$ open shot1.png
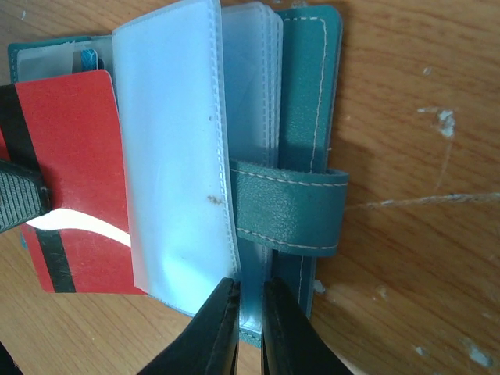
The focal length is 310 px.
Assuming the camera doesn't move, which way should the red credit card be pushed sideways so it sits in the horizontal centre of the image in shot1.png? right
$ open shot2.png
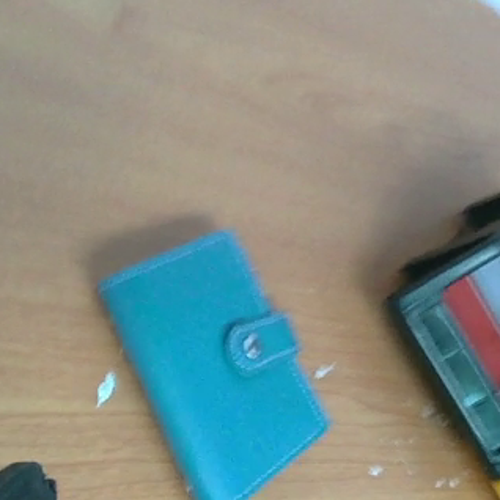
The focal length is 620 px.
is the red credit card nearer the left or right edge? right
